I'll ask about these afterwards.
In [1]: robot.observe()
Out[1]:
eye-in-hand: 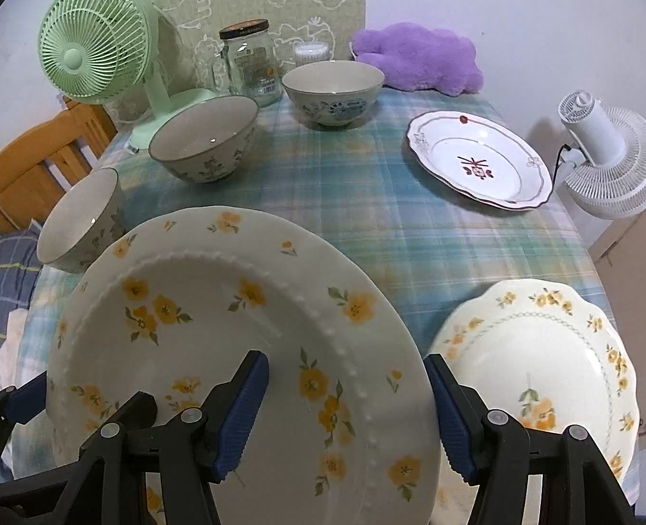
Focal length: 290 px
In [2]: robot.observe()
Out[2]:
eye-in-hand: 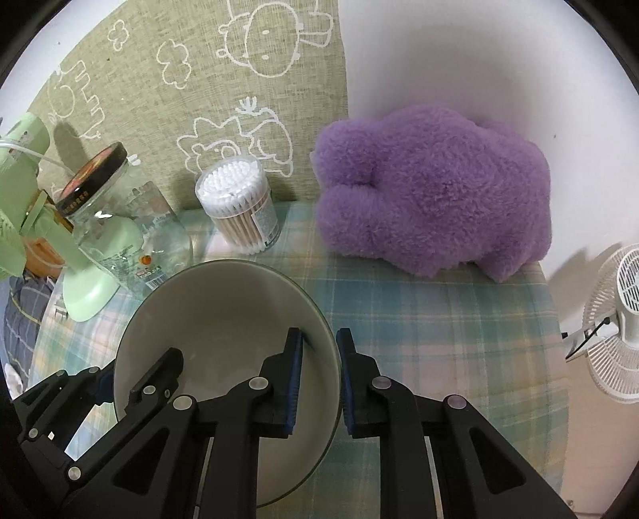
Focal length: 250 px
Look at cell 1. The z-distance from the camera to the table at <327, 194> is 28.7 cm.
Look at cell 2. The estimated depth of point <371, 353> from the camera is 16.3 cm.
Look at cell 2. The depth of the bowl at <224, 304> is 14.0 cm.
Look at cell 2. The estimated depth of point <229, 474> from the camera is 4.0 cm.
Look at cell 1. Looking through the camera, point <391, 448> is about 8.1 cm away.
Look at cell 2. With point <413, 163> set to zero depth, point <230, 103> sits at 2.8 cm.
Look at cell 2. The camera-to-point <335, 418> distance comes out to 7.9 cm.
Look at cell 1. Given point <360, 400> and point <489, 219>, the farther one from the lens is point <489, 219>.
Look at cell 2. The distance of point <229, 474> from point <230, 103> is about 24.4 cm.
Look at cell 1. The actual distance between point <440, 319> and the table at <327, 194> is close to 15.9 cm.
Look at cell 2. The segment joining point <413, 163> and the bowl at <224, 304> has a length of 15.0 cm.
